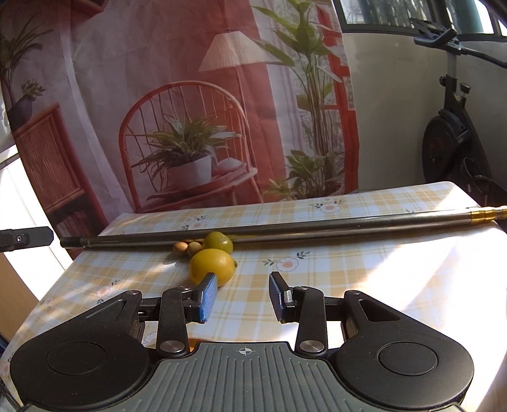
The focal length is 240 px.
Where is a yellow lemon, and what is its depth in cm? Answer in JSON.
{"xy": [215, 260], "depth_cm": 30.2}
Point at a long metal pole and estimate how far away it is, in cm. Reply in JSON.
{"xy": [372, 225], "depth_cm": 31.8}
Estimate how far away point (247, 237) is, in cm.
37.7
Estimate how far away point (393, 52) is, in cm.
86.5
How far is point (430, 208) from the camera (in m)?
0.342
